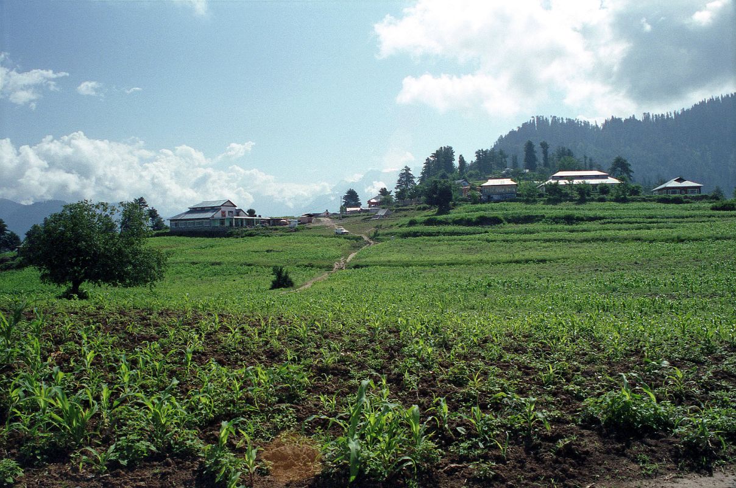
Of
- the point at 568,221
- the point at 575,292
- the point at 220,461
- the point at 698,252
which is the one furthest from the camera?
the point at 568,221

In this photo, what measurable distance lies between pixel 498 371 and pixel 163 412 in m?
5.18

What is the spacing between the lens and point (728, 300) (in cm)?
1716

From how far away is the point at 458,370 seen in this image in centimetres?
721

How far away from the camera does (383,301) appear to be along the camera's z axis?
17812mm

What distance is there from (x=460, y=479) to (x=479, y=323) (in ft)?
20.3

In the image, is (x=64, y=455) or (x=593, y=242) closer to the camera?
(x=64, y=455)

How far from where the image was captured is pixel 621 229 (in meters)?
50.2

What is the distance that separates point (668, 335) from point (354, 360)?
22.6ft

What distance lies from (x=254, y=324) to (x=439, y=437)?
535 cm

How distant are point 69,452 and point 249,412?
86.5 inches

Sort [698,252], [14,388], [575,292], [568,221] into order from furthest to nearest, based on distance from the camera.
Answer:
[568,221] > [698,252] > [575,292] > [14,388]

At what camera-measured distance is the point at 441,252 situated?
4453 cm

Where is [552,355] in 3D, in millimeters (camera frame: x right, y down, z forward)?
(3502, 2113, 8008)

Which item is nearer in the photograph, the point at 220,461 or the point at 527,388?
the point at 220,461

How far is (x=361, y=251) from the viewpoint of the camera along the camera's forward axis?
5016cm

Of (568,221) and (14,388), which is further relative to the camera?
(568,221)

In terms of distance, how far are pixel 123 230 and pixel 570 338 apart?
1114 inches

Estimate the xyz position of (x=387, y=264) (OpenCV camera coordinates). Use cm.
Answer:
(180, 192, 3962)

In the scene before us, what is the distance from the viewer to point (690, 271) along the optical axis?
84.0 ft

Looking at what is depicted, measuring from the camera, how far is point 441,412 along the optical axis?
5.84 metres

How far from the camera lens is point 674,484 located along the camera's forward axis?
4895mm

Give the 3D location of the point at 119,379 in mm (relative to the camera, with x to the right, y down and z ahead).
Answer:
(-3940, 2142, 6688)
